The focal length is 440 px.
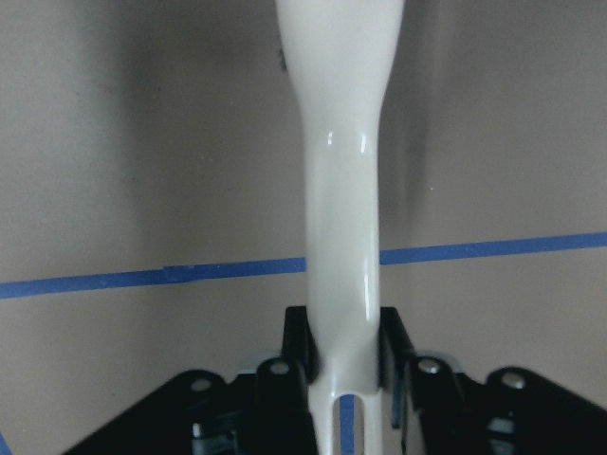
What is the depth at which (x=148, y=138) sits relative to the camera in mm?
217

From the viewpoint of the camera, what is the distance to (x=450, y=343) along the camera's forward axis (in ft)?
0.95

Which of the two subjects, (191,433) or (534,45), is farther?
(534,45)

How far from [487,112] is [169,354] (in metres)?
0.23

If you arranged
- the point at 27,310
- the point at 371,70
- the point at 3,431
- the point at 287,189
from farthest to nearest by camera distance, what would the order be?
the point at 3,431
the point at 27,310
the point at 287,189
the point at 371,70

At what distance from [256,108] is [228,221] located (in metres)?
0.06

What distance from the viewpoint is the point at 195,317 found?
0.876 ft

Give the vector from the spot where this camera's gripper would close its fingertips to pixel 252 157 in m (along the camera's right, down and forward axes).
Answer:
(-0.041, -0.073, 0.066)

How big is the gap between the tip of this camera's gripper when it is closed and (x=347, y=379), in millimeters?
23

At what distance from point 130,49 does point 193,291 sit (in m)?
0.13

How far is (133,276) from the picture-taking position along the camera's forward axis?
0.25 m

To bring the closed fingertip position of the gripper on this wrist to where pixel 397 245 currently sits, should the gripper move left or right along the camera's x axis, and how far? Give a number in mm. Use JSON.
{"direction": "right", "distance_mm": 38}

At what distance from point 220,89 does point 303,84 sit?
0.289ft

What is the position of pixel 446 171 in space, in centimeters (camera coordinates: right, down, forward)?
(7.2, -2.9, 23.6)

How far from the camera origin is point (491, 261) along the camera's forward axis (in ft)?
0.87

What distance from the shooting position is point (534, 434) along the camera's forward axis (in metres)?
0.10

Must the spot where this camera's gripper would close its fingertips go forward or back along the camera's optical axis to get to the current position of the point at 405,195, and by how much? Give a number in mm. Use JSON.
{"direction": "forward", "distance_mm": 82}

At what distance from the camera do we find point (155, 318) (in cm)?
26.5

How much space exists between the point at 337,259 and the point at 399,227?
0.397ft

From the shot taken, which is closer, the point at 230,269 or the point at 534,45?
the point at 534,45

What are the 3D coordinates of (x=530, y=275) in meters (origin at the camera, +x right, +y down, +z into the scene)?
(0.134, 0.030, 0.271)

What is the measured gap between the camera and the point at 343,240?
0.14m

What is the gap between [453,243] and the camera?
25.7 centimetres

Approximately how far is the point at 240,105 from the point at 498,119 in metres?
0.13

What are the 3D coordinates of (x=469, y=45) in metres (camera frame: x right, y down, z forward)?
(0.075, -0.085, 0.208)

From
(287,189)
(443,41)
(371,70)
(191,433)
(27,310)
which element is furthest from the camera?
(27,310)

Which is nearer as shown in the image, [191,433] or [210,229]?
[191,433]
